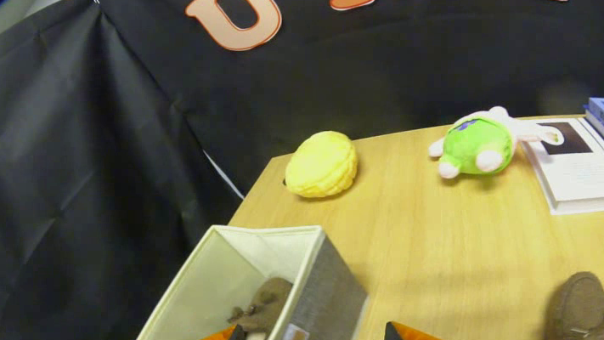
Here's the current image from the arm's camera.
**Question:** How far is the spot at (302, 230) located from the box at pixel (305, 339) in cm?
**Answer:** 12.7 centimeters

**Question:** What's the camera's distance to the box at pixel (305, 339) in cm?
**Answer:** 21.0 centimeters

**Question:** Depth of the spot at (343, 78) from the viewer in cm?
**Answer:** 74.0 centimeters

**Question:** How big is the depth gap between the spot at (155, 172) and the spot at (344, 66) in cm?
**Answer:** 19.1 centimeters

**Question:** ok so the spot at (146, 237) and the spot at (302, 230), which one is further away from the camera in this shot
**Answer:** the spot at (146, 237)

